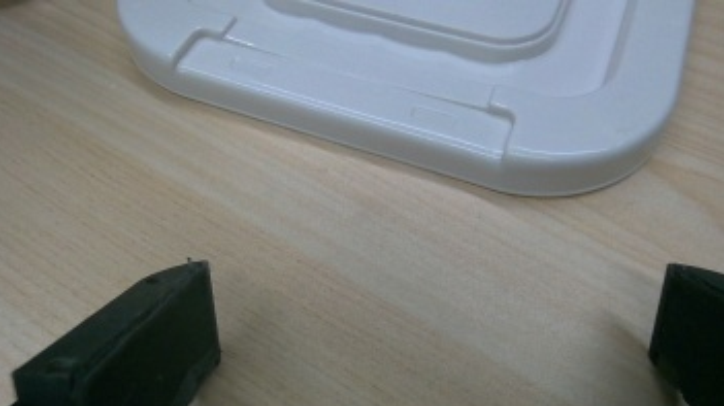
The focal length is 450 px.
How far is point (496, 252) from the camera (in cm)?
10.8
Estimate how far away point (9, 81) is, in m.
0.135
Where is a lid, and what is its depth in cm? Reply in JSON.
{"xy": [421, 83], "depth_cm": 12.2}
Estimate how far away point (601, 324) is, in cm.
10.0
